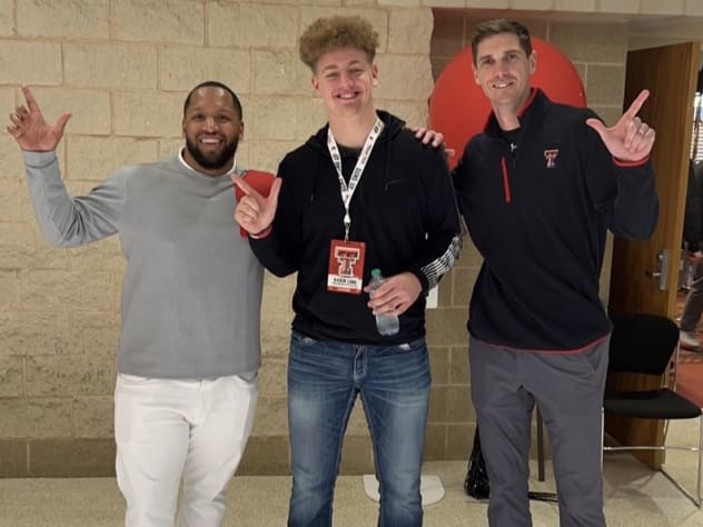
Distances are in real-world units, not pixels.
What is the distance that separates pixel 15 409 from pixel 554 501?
2.35 metres

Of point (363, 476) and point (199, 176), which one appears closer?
point (199, 176)

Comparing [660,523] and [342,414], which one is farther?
[660,523]

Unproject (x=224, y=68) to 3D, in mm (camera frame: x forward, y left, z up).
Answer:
(3118, 531, 814)

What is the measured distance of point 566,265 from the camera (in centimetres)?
206

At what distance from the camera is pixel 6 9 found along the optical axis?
2.99m

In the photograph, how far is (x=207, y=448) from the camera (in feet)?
6.72

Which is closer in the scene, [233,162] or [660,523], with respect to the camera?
[233,162]

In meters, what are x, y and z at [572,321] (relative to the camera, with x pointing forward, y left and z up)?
(2.09, -0.62, -0.16)

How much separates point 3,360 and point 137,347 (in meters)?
1.51

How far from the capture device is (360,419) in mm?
3399

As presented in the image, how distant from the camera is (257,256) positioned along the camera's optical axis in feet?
6.47

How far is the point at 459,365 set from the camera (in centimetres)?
356

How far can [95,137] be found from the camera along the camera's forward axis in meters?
3.11

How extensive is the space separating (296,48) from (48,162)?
1481mm

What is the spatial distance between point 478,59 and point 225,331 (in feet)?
3.39

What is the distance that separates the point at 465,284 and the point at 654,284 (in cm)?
97

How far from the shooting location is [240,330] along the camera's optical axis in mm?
2036

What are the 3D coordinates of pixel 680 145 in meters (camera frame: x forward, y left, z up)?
(3.49, -1.53, 0.55)

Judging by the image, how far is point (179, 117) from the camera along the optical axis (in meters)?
3.14

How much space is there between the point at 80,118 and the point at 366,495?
2004 millimetres
